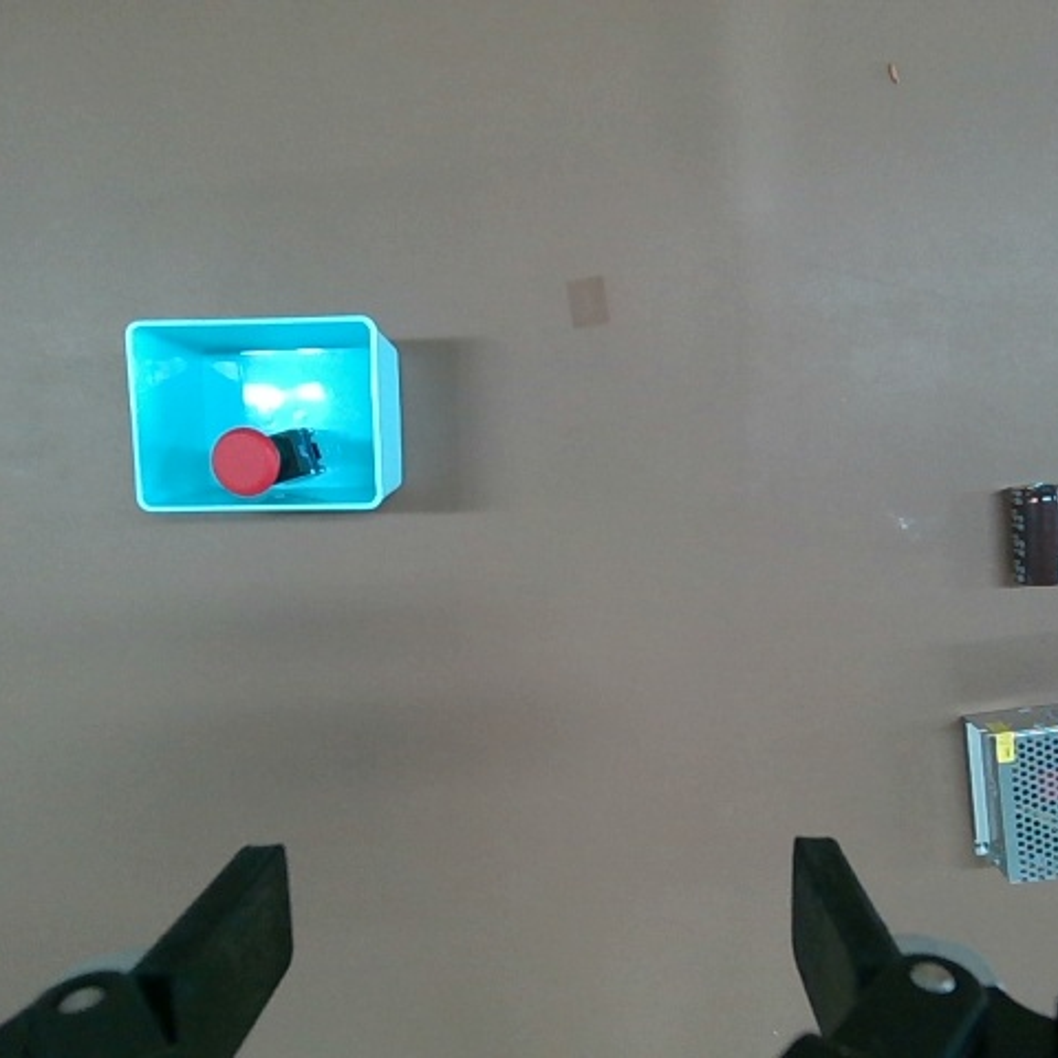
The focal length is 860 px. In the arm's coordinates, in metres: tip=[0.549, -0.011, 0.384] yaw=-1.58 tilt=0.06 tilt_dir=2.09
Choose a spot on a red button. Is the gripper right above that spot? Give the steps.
Red button: at (243, 457)
Where the gripper would land: (614, 563)
Error right in the image ≈ -0.203 m
Error up in the image ≈ 0.073 m
Image right, in the arm's axes = (cos(yaw), sin(yaw)) = (cos(-1.58), sin(-1.58)) = (-0.009, -1.000)
Image up, in the arm's axes = (-sin(yaw), cos(yaw)) = (1.000, -0.009)
Move = error right * image right + error up * image up = -0.203 * (-0.009, -1.000) + 0.073 * (1.000, -0.009) = (0.075, 0.202) m
Target = tip + move = (0.549, -0.011) + (0.075, 0.202) = (0.624, 0.191) m
Length of the move = sqrt(0.075^2 + 0.202^2) = 0.215 m
Lined up (within 0.02 m)? 0.215 >= 0.02, so no
